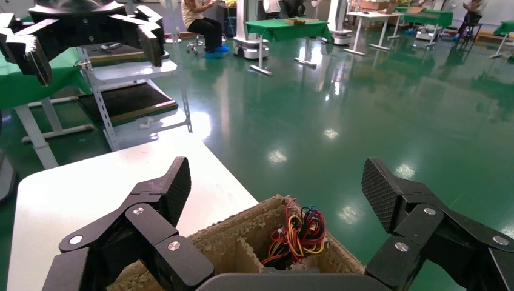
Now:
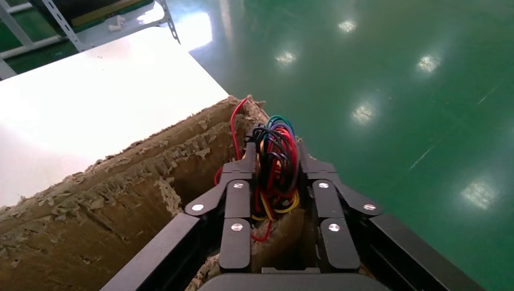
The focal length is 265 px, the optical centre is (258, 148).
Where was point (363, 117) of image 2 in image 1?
[349, 216]
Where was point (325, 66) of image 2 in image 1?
[315, 168]
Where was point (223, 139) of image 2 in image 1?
[272, 218]
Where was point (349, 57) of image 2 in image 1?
[335, 161]
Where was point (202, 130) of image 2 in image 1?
[264, 212]
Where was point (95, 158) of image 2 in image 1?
hidden
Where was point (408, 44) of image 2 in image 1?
[383, 154]
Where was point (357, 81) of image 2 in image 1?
[343, 182]
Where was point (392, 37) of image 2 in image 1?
[369, 147]
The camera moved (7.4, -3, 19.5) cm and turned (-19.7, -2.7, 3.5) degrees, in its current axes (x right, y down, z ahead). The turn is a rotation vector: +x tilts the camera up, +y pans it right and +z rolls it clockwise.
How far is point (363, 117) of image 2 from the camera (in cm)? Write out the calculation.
In image 1: (349, 216)
Lens distortion: small
Corrected for the turn = (349, 216) rotated by (19.7, 2.7, -3.5) degrees = (362, 118)
Disparity in x = 362 - 363 = -1 px, too small to triangulate
Depth ≈ 143.5 cm
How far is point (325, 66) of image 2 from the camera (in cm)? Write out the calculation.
In image 1: (315, 168)
Lens distortion: small
Corrected for the turn = (315, 168) rotated by (19.7, 2.7, -3.5) degrees = (329, 71)
Disparity in y = 71 - 66 = 5 px, too small to triangulate
Depth ≈ 171.2 cm
